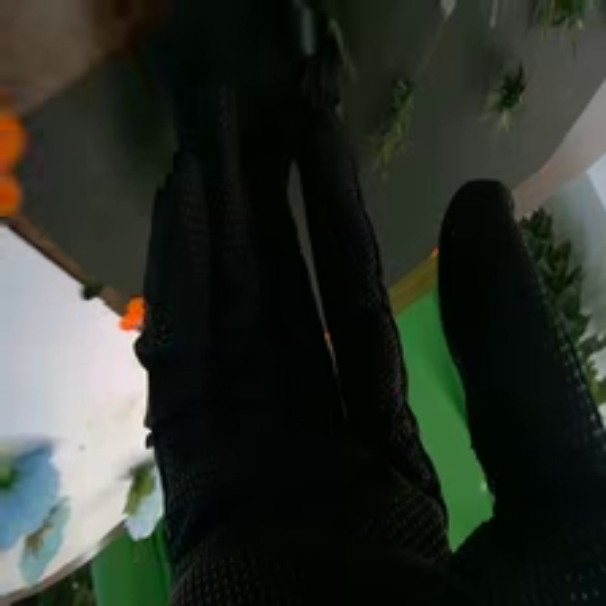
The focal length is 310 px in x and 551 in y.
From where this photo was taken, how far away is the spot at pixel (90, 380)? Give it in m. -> 0.183 m
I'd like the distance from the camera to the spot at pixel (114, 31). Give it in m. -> 0.088 m
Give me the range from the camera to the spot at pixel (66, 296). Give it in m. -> 0.137 m
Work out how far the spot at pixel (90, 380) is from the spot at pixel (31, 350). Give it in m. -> 0.039 m
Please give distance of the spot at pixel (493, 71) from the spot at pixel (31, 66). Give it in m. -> 0.227 m
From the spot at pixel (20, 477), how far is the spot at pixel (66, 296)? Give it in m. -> 0.106 m
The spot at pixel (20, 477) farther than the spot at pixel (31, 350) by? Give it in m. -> 0.043 m
